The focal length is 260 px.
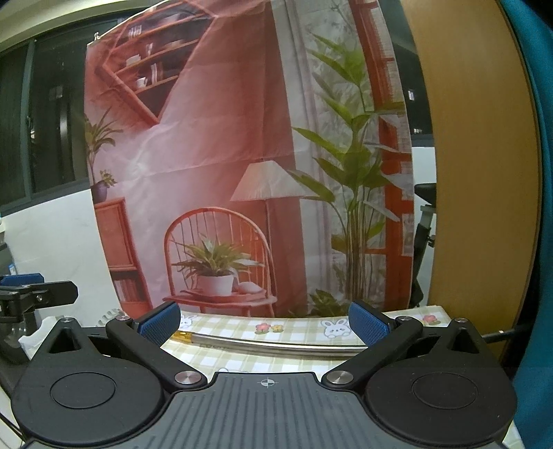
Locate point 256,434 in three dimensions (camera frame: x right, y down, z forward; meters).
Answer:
(-0.002, 0.038, 0.040)

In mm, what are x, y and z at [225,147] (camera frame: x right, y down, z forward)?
(-140, -313, 817)

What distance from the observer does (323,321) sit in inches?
27.92

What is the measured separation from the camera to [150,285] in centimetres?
101.5

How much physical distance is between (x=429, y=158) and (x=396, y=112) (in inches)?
24.13

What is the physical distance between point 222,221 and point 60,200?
3.647ft

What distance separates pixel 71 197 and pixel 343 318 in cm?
153.1

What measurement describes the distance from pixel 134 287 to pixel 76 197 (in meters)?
0.72

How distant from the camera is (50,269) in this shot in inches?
45.72

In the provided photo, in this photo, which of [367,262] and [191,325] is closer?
[191,325]

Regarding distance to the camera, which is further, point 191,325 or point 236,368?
point 191,325

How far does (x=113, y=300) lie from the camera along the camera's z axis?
123.6cm

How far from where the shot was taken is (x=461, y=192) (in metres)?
0.52

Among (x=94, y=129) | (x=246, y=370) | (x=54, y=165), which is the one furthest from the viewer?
(x=54, y=165)

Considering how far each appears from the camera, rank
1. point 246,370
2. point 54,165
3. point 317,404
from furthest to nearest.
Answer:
point 54,165
point 246,370
point 317,404

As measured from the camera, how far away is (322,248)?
87.4 centimetres

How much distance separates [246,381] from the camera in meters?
0.06

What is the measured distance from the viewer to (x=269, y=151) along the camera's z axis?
0.80 metres

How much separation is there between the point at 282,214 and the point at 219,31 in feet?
2.37

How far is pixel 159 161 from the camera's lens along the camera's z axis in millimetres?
859

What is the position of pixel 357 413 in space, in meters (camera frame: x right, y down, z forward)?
(0.020, 0.037, 0.044)

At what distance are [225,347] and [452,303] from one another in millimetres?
663
